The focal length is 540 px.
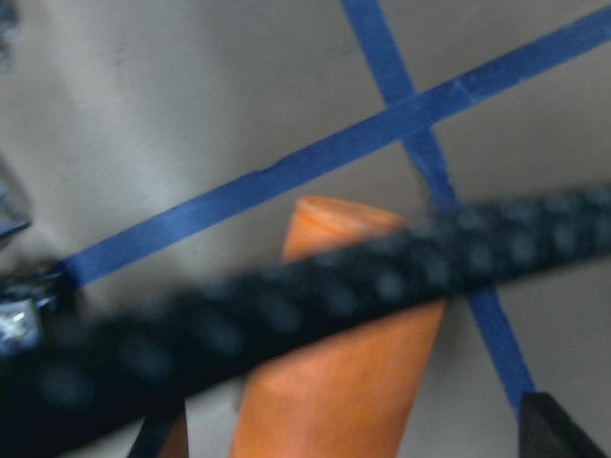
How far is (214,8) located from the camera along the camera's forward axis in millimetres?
158

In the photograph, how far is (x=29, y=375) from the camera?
0.147 meters

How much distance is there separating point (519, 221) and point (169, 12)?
125mm

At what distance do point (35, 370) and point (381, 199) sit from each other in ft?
0.360

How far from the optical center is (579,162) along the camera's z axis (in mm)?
171

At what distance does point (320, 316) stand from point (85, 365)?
0.215 ft

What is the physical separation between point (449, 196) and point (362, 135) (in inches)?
1.33

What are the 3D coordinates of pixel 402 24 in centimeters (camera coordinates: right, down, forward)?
(2.9, -6.1, 16.1)

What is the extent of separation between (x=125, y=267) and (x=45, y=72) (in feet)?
0.205

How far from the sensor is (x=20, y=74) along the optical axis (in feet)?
0.522

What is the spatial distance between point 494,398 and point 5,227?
162 mm

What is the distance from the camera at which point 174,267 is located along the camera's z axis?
0.559 feet

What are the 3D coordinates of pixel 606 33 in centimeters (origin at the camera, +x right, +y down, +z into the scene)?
(9.2, -6.0, 16.5)

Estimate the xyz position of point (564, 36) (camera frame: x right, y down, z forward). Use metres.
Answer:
(0.079, -0.059, 0.164)

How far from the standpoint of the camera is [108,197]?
0.544 ft

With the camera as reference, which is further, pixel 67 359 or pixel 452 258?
pixel 452 258

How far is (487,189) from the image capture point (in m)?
0.172

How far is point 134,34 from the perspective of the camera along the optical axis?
0.158 metres

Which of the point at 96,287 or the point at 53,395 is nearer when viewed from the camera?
the point at 53,395

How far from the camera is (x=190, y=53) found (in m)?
0.160

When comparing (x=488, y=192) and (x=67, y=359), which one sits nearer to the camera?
(x=67, y=359)
